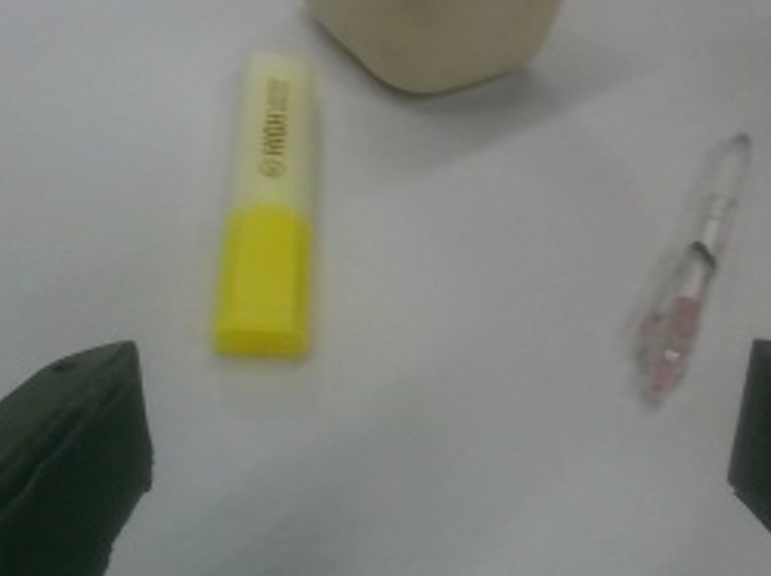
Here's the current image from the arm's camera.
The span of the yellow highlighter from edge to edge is two centimetres.
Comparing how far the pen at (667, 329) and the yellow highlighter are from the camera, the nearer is the yellow highlighter.
